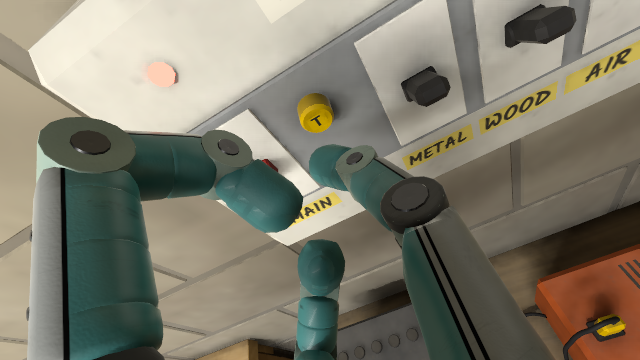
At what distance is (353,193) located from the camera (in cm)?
10.7

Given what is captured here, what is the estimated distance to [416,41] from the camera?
0.146 meters

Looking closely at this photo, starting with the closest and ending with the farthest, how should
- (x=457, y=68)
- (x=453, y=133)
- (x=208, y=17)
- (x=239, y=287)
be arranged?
(x=208, y=17)
(x=457, y=68)
(x=453, y=133)
(x=239, y=287)

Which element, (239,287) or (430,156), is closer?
(430,156)

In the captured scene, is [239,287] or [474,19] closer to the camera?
[474,19]

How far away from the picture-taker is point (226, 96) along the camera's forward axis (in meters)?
0.155

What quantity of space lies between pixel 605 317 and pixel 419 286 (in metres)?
0.515

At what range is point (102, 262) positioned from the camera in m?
0.052

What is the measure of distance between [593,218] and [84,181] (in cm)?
81.8

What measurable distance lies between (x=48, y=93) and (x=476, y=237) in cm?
63.4

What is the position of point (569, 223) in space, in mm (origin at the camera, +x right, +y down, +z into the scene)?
(500, 87, 607)

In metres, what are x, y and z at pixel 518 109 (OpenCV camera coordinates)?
(0.132, -0.047, 0.201)

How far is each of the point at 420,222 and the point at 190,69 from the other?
125mm

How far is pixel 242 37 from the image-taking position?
136 millimetres

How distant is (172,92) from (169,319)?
58.3cm

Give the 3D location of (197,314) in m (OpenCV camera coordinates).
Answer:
(-0.241, 0.264, 0.595)

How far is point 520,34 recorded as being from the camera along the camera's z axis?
0.142 meters

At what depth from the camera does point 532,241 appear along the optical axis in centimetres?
64.0

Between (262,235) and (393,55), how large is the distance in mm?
336

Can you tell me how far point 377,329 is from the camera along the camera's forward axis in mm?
526

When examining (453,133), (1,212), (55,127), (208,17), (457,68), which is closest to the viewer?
(55,127)

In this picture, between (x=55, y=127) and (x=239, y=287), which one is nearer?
(x=55, y=127)

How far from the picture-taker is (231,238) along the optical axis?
0.422 meters
